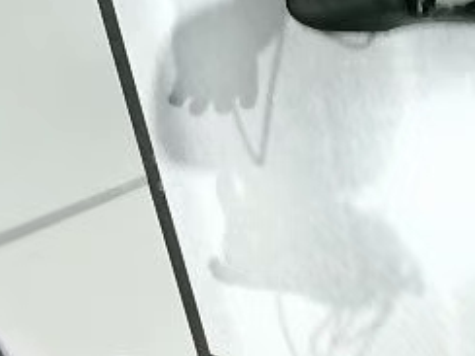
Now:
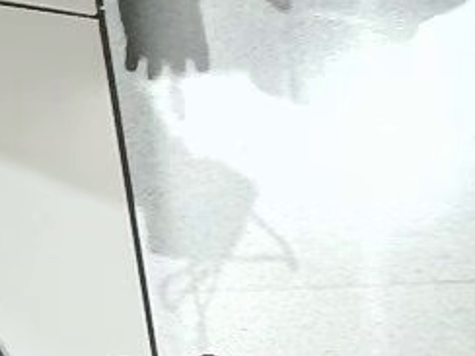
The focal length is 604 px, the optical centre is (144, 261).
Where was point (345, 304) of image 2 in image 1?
out of view
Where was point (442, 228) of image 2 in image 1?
out of view
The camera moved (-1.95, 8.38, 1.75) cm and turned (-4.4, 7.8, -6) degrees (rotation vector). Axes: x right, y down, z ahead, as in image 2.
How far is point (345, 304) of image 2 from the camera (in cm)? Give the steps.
In image 1: out of view, so can't triangulate
Depth by eye ~ 63.0 cm
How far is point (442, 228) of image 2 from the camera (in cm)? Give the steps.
In image 1: out of view, so can't triangulate
Depth by eye ~ 59.6 cm
